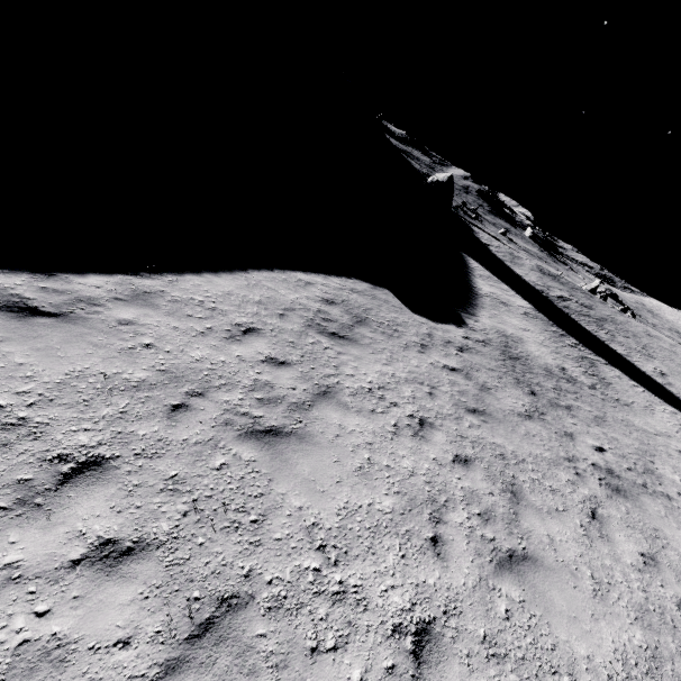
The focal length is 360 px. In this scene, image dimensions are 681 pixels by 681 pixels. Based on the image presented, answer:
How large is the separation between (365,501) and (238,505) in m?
1.82

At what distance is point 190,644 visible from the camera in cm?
312

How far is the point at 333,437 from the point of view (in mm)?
5984

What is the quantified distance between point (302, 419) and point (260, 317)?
3.17 metres

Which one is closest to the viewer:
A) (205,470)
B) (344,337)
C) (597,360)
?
(205,470)

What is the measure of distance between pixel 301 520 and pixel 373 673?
1641 millimetres

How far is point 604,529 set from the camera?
7.19m

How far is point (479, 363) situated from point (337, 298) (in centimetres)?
544

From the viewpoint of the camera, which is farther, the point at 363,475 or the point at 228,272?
the point at 228,272

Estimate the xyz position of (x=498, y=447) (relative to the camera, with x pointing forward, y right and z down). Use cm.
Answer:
(811, 358, 244)

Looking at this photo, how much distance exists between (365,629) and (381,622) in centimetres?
22

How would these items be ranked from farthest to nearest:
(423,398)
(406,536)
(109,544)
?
(423,398) → (406,536) → (109,544)

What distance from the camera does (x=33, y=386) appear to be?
458cm

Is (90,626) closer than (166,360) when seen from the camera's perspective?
Yes

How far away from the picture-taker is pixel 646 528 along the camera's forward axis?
797 cm

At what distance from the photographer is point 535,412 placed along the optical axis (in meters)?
10.9

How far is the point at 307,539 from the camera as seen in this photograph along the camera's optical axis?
171 inches

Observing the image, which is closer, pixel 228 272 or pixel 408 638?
pixel 408 638

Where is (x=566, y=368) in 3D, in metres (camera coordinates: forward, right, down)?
(17.56, 11.09, 1.37)

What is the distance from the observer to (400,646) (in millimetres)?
3724

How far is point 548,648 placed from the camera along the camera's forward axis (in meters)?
4.40

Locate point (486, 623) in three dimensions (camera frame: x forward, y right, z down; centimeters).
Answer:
(434, 177, 345)

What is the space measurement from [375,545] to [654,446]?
581 inches
